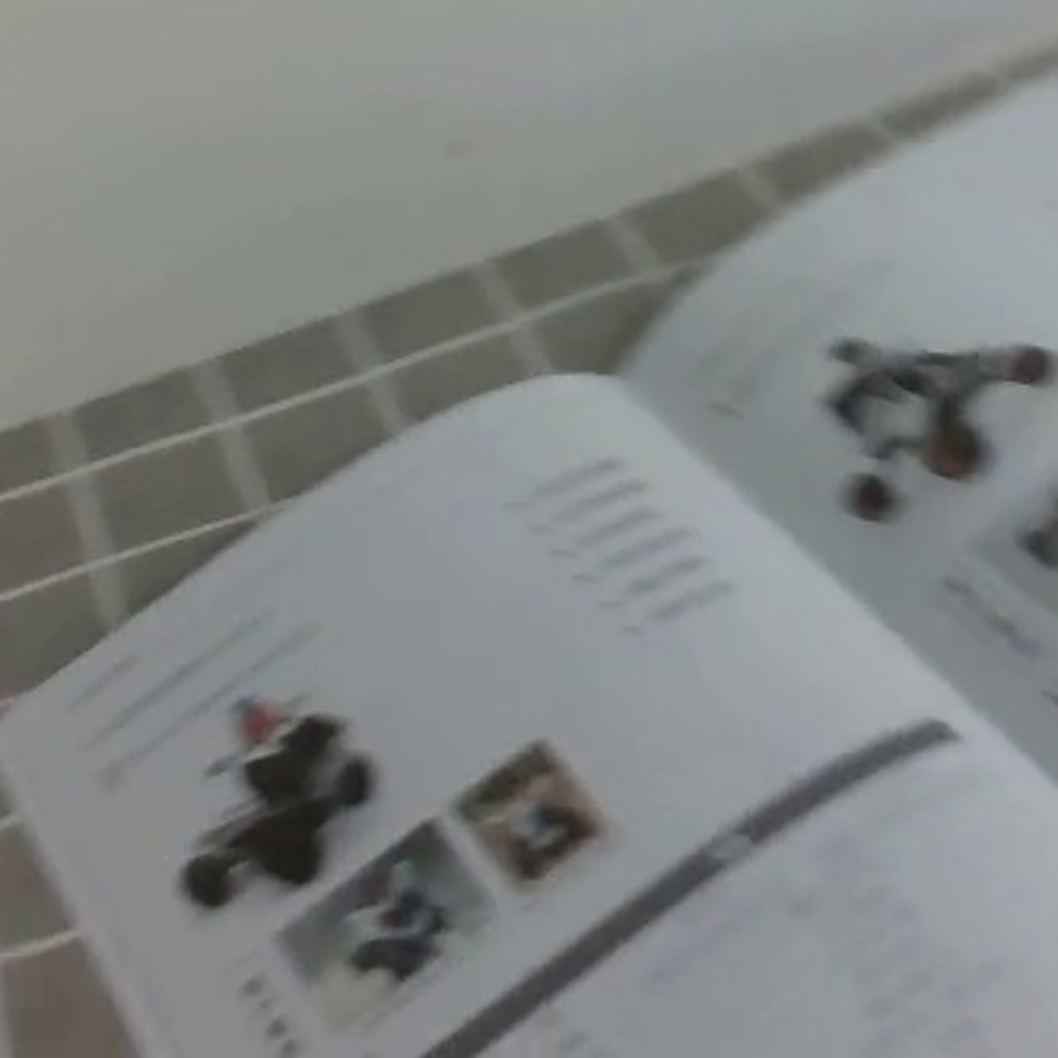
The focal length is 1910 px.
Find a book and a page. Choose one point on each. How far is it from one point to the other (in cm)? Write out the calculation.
Book: pixel (684, 706), depth ≈ 48.7 cm
Page: pixel (516, 754), depth ≈ 48.7 cm
Difference in the image plane ≈ 4.4 cm
Depth difference = 48.7 - 48.7 = 0.0 cm
Total distance = √(difference in the image plane² + depth difference²) = √(4.4² + 0.0²) = 4.4 cm
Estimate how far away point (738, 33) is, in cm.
62.2
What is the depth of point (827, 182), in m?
0.66
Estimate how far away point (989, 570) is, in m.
0.52
